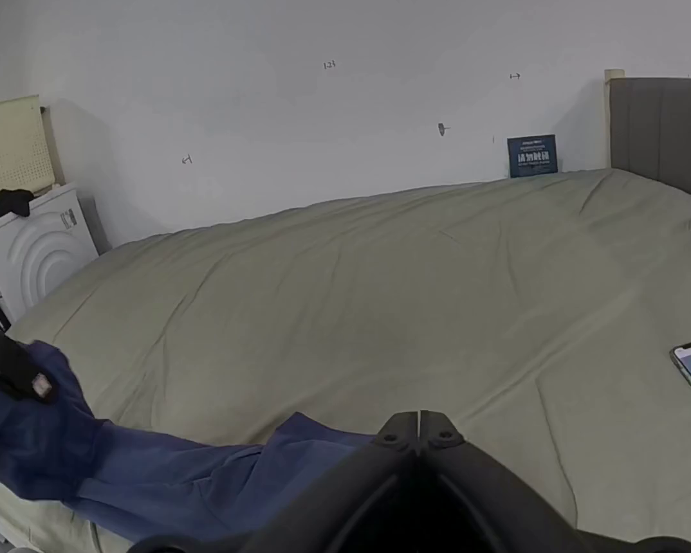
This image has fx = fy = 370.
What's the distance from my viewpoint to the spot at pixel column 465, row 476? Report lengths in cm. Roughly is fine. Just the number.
7
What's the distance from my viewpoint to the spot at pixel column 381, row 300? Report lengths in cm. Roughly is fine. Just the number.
57
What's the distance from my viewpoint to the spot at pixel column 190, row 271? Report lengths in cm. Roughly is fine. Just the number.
91
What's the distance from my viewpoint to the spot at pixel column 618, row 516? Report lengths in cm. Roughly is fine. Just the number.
19
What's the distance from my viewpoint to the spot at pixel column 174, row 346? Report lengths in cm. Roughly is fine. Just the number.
60
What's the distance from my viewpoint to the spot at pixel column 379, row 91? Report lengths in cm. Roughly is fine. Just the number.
112
